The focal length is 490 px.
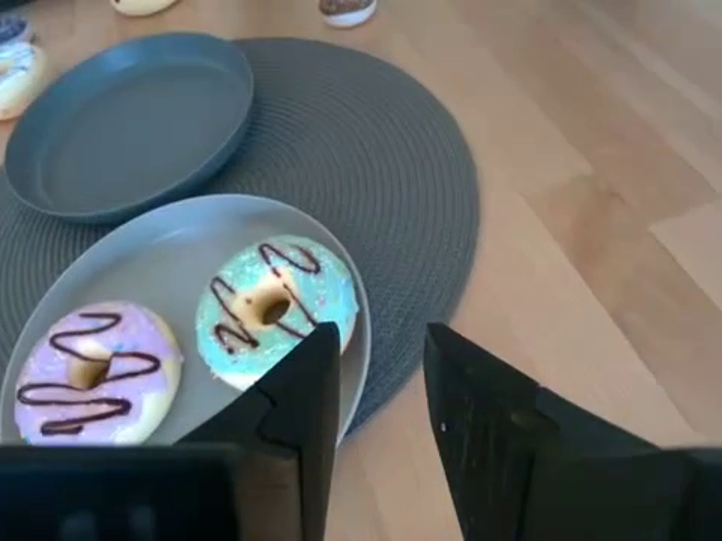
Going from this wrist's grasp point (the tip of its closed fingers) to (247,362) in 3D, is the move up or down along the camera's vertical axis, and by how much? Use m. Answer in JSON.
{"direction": "down", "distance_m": 0.023}

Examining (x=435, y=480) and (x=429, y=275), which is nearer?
(x=435, y=480)

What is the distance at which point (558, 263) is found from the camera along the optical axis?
265mm

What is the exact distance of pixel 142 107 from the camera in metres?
0.387

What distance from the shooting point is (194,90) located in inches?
15.21

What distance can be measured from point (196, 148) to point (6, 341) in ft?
0.573

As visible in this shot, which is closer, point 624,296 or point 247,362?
point 247,362

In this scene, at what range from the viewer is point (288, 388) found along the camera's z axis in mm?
73

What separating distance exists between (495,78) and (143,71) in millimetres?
292

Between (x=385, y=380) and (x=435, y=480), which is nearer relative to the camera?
(x=435, y=480)

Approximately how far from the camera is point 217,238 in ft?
0.967

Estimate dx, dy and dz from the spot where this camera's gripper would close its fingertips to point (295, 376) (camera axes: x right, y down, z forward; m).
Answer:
(-0.017, -0.002, -0.032)

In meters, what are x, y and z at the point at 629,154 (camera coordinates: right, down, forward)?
(0.161, -0.070, 0.298)

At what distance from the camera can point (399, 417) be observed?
23.2cm

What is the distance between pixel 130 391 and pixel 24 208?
21.5 cm

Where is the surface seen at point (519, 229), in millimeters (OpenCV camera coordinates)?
(90, -23, 280)

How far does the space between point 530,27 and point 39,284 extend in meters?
0.396

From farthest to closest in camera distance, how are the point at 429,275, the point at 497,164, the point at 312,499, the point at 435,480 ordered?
the point at 497,164 → the point at 429,275 → the point at 435,480 → the point at 312,499

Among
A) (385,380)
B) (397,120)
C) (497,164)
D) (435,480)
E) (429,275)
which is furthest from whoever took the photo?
(397,120)

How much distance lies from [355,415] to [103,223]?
21.3 cm

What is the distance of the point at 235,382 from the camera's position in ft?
0.729

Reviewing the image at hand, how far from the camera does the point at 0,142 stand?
1.327ft

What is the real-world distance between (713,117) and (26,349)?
422 millimetres

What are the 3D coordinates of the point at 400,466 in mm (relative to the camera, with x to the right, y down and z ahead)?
(18, 89, 220)

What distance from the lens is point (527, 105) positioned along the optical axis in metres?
0.332

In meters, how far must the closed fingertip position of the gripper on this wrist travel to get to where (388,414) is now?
0.134

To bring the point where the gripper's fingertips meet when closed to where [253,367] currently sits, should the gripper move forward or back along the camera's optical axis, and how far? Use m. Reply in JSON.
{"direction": "forward", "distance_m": 0.108}
